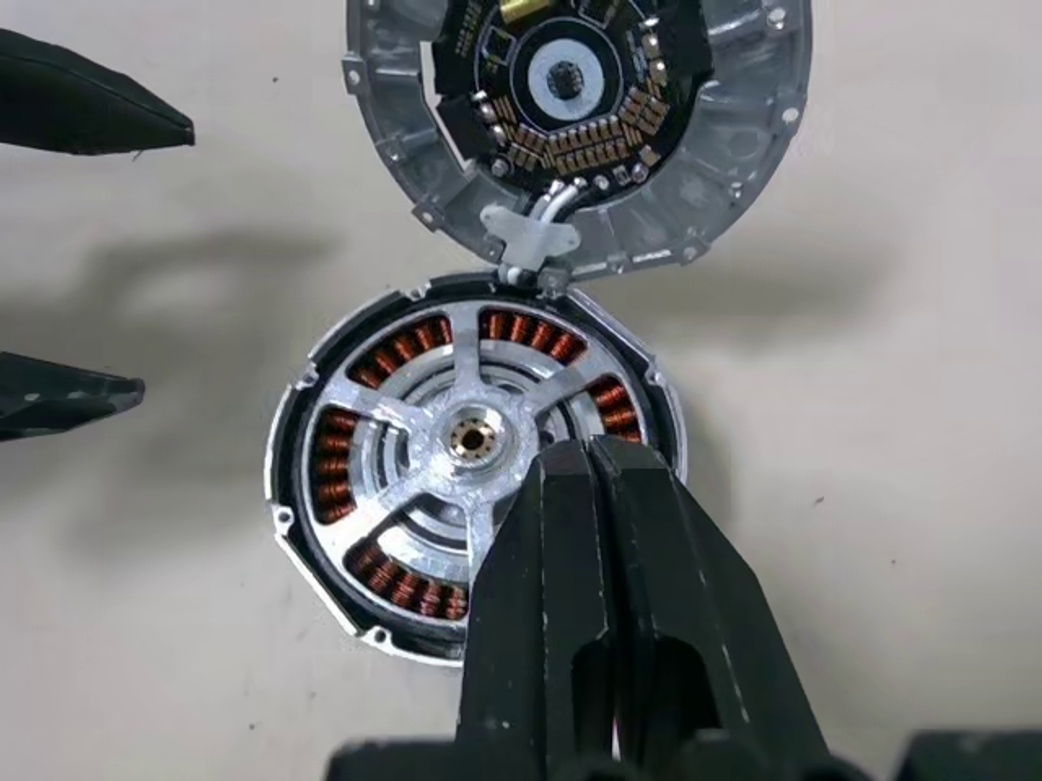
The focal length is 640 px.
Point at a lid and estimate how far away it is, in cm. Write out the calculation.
Position in the image: (583, 139)
Endpoints: (376, 146), (787, 146)
Size in pixels = 787 − 376 = 411 px
True size ≈ 8.5 cm
Distance = focal length × true size ÷ size in pixels = 640 × 8.5 ÷ 411 = 13.2 cm
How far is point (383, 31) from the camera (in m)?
0.128
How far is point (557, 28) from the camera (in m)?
0.123
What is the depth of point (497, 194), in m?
0.145
